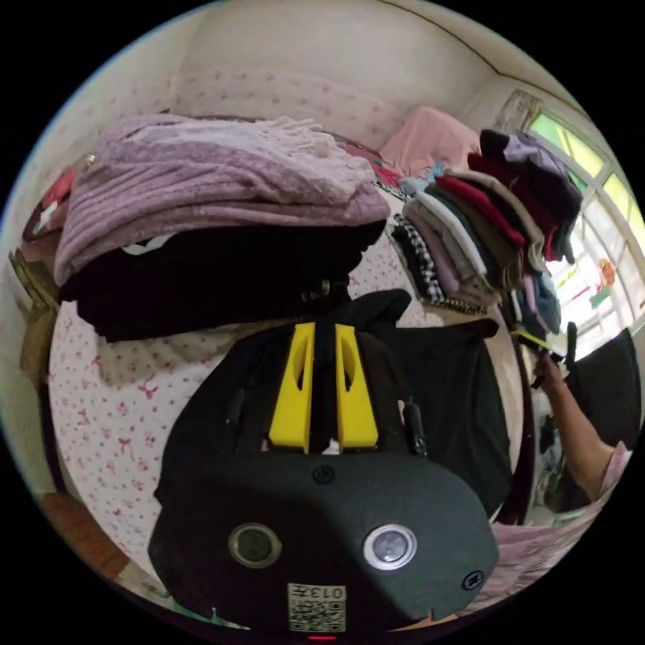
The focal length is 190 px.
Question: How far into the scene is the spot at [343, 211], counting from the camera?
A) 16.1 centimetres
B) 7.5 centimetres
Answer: A)

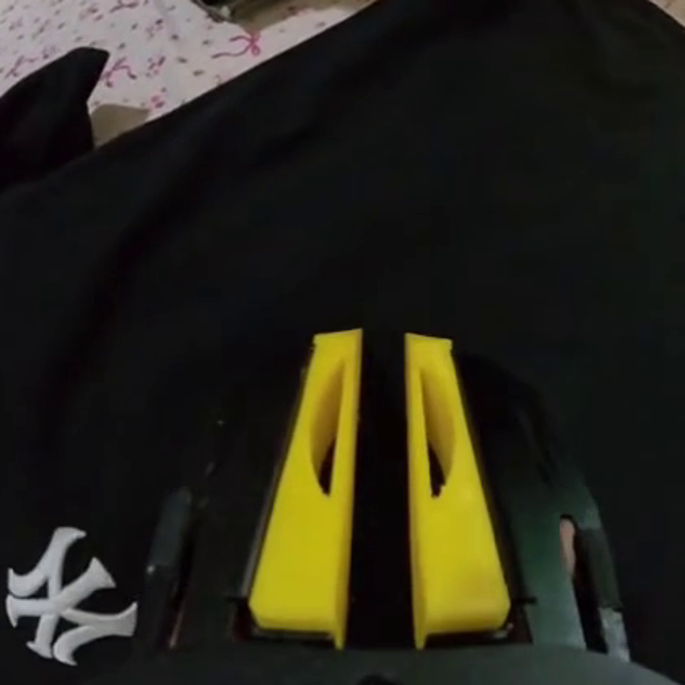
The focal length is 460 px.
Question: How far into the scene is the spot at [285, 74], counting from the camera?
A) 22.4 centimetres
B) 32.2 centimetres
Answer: A)

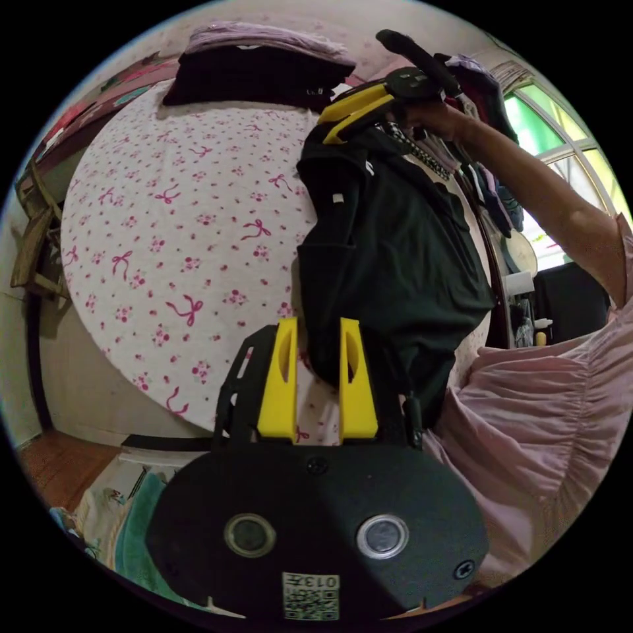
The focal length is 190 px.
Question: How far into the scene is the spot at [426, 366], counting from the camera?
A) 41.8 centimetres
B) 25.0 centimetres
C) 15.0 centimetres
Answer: B)

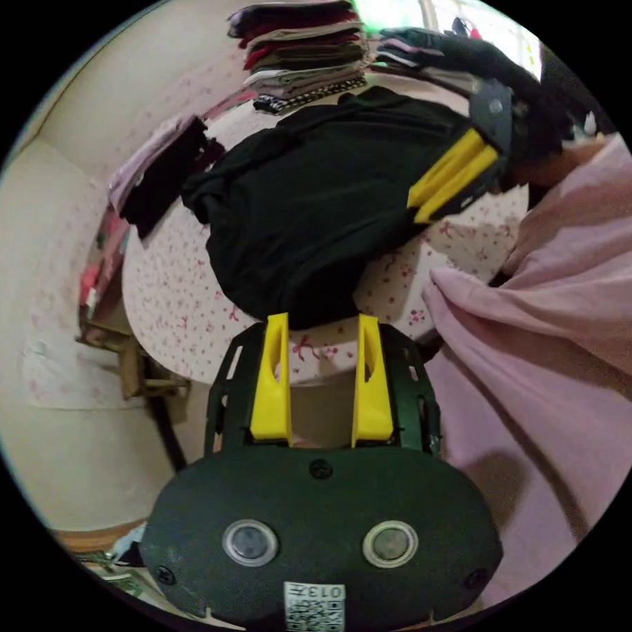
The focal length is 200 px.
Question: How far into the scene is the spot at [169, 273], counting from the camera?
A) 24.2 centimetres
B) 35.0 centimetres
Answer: B)

